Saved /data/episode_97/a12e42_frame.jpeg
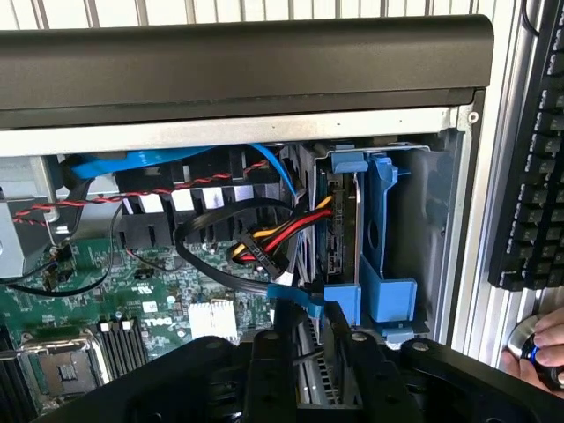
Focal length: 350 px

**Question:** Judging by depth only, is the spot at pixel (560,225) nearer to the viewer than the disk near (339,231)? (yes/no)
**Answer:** no

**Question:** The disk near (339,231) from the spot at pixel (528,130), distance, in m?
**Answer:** 0.264 m

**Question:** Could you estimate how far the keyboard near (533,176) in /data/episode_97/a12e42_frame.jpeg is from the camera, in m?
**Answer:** 0.326 m

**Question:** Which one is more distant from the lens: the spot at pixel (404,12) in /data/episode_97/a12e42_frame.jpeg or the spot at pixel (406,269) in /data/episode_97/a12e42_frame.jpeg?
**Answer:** the spot at pixel (404,12) in /data/episode_97/a12e42_frame.jpeg

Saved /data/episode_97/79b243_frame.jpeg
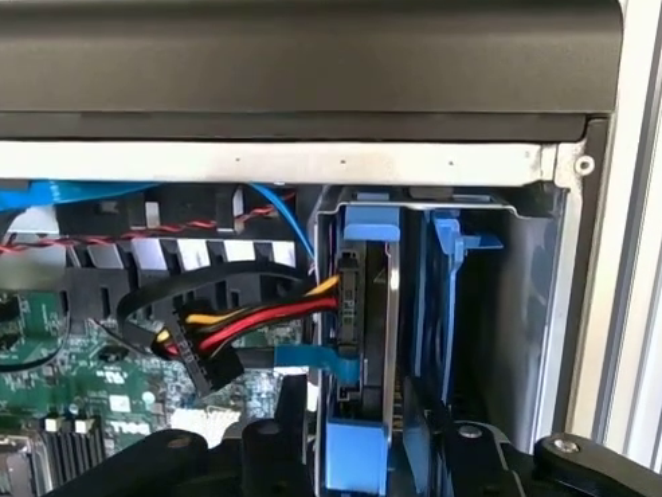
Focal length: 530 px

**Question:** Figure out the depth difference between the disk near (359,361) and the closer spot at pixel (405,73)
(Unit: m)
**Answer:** 0.041 m

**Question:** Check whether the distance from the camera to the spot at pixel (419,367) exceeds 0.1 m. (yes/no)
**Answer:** yes

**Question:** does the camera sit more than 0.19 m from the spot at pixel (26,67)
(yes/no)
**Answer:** no

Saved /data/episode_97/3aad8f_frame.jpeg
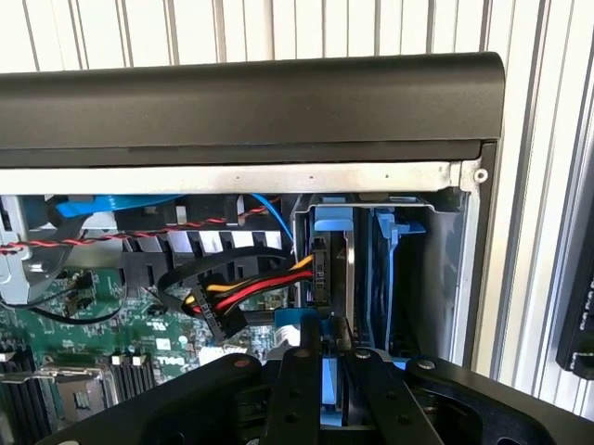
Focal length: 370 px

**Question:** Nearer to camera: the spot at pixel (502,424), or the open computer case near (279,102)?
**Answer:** the spot at pixel (502,424)

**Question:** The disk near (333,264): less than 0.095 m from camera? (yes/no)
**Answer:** no

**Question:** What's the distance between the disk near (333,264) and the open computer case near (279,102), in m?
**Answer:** 0.076 m

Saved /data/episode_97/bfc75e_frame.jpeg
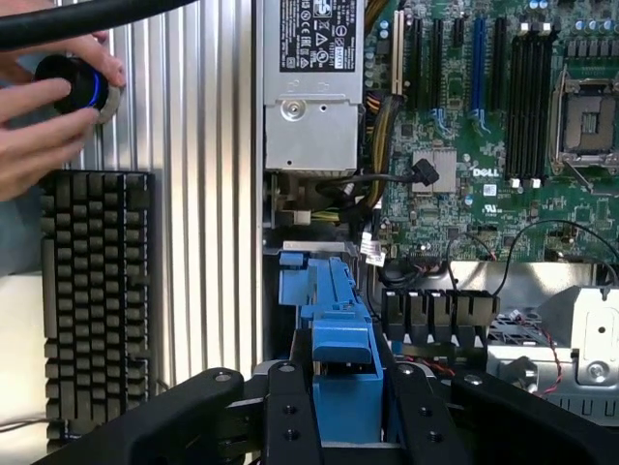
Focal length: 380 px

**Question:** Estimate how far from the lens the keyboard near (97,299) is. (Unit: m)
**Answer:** 0.423 m

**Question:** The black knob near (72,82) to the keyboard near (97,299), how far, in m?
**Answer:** 0.232 m

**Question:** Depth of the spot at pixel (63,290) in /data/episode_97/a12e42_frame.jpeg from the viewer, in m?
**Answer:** 0.331 m

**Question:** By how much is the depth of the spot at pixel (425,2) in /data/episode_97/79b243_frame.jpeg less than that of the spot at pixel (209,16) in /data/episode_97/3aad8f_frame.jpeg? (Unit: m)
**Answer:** 0.157 m

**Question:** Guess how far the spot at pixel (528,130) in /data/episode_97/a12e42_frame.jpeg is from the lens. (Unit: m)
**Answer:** 0.323 m

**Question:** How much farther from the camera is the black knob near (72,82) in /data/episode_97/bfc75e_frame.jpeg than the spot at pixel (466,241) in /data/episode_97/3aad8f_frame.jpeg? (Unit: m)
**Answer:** 0.243 m

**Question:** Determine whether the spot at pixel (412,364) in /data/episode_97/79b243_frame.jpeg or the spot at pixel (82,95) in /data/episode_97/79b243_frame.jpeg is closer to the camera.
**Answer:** the spot at pixel (82,95) in /data/episode_97/79b243_frame.jpeg

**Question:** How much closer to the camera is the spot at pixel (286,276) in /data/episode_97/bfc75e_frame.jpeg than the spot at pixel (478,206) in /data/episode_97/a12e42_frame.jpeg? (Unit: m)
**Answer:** 0.087 m

